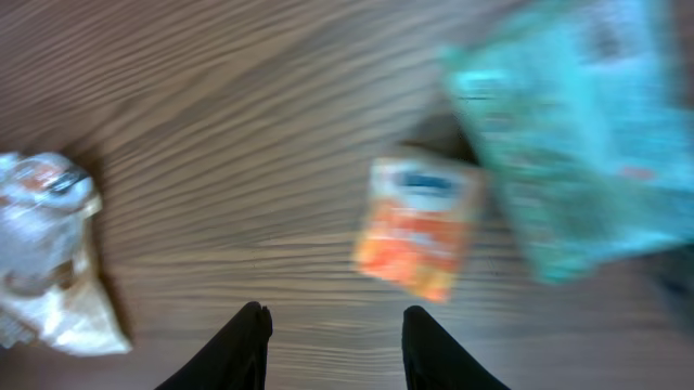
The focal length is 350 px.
How do I reposition the tool tip sideways and up or down so it's aimed at the teal packet? [m] Just the number. Use signs: + is right and up. Answer: (0.089, 0.050)
At what distance from the camera does the teal packet appear? [m] Just the number. Answer: 0.141
